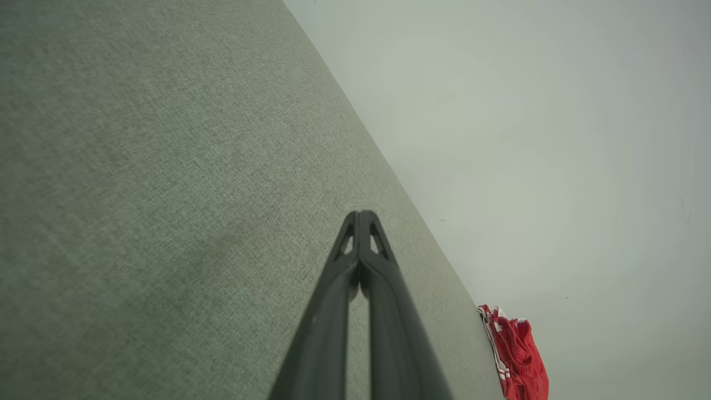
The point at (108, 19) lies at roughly 138 mm from the camera.
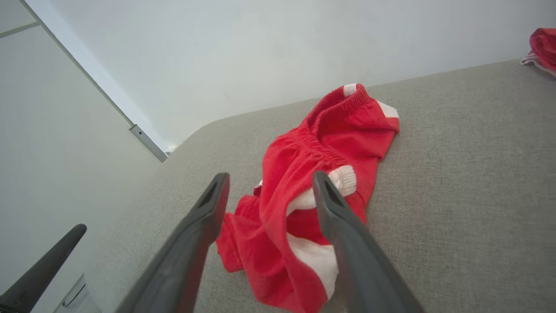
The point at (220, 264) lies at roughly 232 mm from the camera.
